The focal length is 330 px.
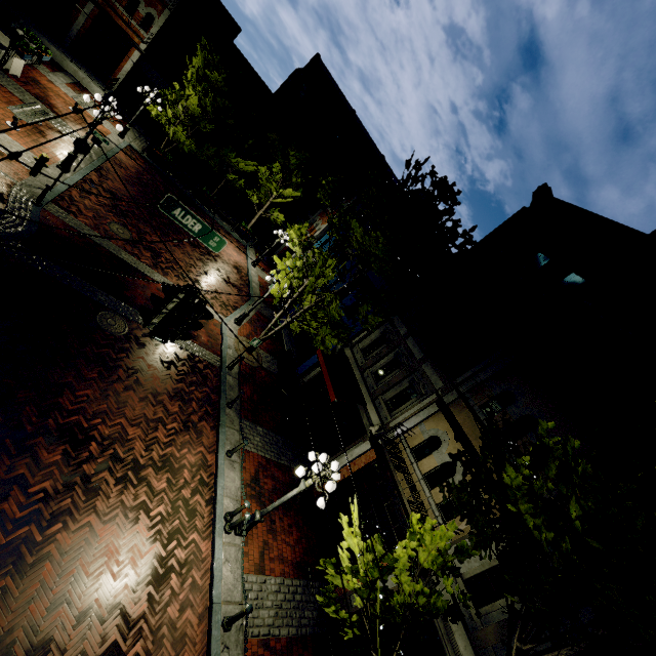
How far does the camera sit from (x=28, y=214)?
10609mm

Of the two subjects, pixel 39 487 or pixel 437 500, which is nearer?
pixel 39 487

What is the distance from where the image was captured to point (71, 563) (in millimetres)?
6164

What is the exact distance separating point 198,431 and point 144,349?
3301 mm

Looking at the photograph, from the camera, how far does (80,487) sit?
705cm

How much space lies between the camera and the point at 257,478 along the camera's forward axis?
11117 millimetres

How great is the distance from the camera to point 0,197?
33.5 ft

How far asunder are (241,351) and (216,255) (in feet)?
27.0

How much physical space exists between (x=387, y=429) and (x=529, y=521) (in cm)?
665

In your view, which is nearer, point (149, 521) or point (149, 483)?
point (149, 521)

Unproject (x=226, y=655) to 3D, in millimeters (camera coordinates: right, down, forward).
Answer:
(-2192, 7040, 7051)

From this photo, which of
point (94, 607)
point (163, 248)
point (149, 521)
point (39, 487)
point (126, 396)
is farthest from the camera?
point (163, 248)

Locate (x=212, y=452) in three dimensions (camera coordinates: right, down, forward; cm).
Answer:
(-368, 397, 1046)

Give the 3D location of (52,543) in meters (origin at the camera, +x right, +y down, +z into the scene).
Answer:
(-5.15, 4.03, 6.13)

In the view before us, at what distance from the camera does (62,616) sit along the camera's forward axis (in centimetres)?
564

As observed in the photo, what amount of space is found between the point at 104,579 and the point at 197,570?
2105 millimetres

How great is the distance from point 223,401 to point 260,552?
5.05 metres

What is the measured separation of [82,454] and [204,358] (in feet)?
19.5

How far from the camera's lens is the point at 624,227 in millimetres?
10492

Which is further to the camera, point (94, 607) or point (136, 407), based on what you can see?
point (136, 407)

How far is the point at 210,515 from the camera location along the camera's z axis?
9023 mm

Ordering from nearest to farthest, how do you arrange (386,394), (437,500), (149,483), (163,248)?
(149,483) → (437,500) → (386,394) → (163,248)

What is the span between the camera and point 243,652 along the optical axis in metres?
7.36
